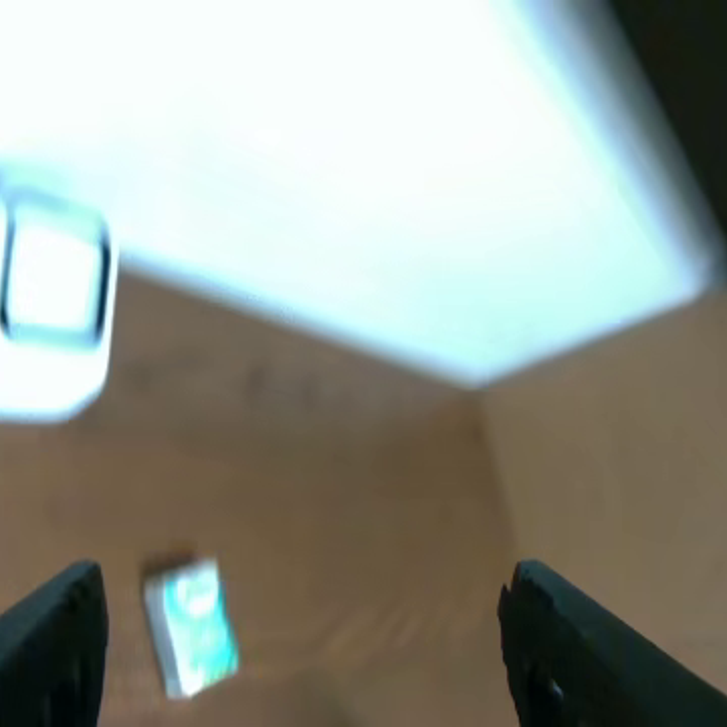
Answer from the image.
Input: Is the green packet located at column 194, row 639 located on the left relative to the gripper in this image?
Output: yes
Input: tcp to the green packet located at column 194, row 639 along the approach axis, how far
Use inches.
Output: 9.8 in
